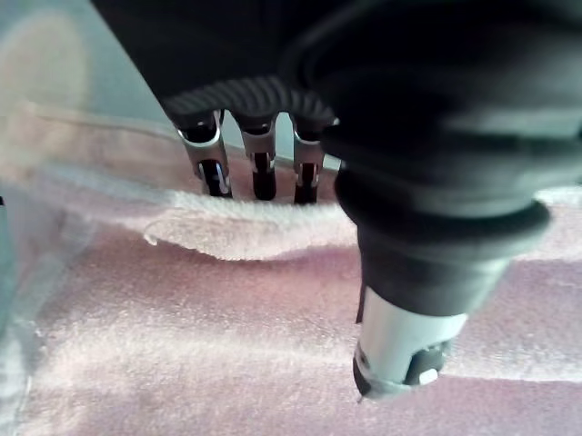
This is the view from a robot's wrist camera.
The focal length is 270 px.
What is the depth separation between the point at x=205, y=153 and the point at x=51, y=18, the farther of the two?
A) 4.4 cm B) 8.3 cm
Answer:
A
What is the depth separation between the point at x=388, y=310 and the point at x=14, y=312, the farther of the two?
A) 4.2 cm B) 7.4 cm
Answer:
B
What is the depth separation between the point at x=428, y=377 and the point at x=35, y=245, the farther of the two?
A) 8.1 cm B) 12.2 cm
Answer:
A
Give the 3D distance separating the point at x=428, y=377 and the point at x=33, y=122.
A) 25.7 cm B) 17.3 cm
Answer:
A
please estimate depth for the point at x=33, y=122
A) 17.7 cm B) 9.3 cm
Answer:
A
What's the spatial distance between the point at x=14, y=312 and the point at x=51, y=18?
A) 31.0 cm B) 17.2 cm C) 9.5 cm
Answer:
B
How far apart are the point at x=388, y=310 and the point at x=205, y=153 in real space, point to point?
A) 16.1 cm B) 9.5 cm
Answer:
B
